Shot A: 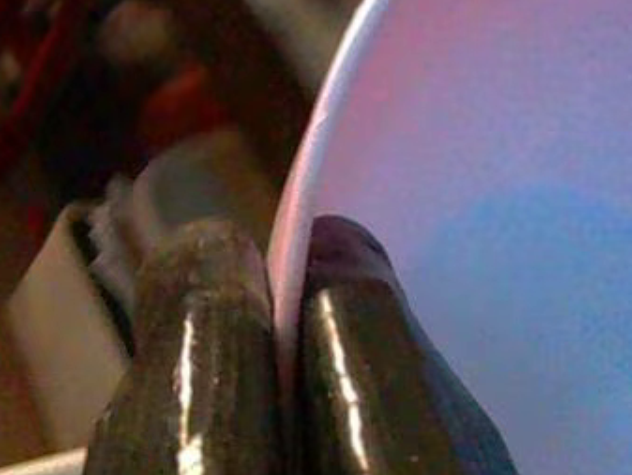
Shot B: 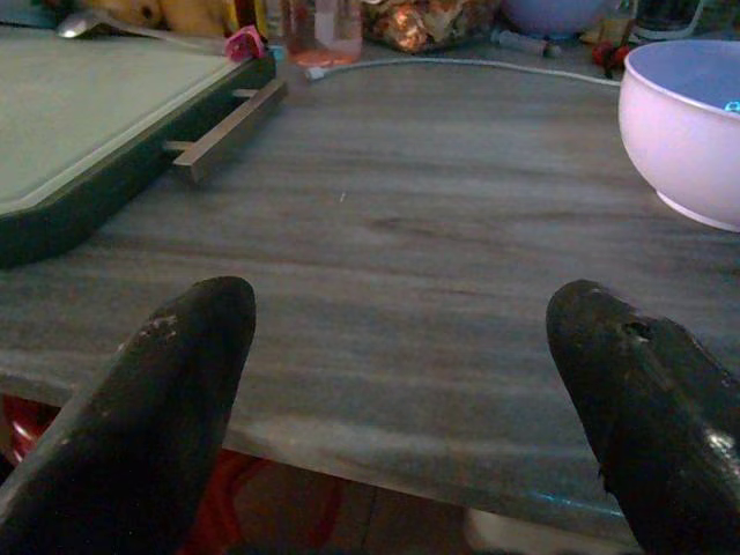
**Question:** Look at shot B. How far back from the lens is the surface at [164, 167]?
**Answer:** 10.2 inches

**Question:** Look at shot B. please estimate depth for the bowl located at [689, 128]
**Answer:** 7.5 inches

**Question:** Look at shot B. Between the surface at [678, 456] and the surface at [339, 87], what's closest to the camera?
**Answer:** the surface at [678, 456]

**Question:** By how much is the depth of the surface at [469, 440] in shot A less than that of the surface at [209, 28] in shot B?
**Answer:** 13.8 inches

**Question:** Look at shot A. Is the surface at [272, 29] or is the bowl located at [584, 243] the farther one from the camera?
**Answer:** the surface at [272, 29]

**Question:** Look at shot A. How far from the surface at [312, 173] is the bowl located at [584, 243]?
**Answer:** 2.9 inches

